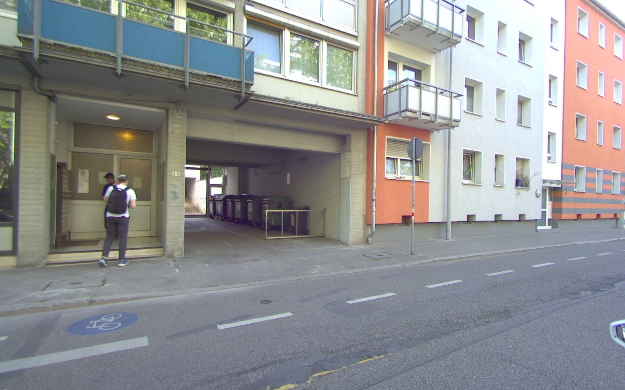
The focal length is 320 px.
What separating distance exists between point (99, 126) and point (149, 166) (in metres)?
1.59

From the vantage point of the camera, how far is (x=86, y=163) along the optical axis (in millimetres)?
8638

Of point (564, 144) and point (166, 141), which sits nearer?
point (166, 141)

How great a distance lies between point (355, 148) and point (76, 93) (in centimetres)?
717

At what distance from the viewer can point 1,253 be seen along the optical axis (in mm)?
6119

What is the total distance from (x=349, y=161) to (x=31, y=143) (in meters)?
7.62

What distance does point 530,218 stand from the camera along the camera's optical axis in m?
15.7

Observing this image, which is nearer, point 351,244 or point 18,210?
point 18,210

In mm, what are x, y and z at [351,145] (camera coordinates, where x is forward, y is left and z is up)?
(10068, -1157, 1557)

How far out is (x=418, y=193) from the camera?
11422 millimetres

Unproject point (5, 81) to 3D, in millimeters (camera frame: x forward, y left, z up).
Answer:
(6018, 5803, 2097)

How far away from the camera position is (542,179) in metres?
15.8

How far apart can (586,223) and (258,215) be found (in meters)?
19.0

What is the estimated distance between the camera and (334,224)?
1100cm

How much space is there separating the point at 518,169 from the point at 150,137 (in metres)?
15.6

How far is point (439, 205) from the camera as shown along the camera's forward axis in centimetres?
1200

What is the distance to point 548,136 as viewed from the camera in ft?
54.6

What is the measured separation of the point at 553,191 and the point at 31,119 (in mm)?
21103

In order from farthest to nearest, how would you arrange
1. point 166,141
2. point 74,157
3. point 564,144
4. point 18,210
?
point 564,144 > point 74,157 > point 166,141 > point 18,210

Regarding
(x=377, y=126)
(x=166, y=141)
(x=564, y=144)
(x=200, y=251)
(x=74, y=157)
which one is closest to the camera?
(x=166, y=141)

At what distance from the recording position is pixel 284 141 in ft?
31.2

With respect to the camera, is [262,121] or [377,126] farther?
[377,126]

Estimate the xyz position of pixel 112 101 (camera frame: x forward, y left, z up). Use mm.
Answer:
(7077, 4481, 2044)
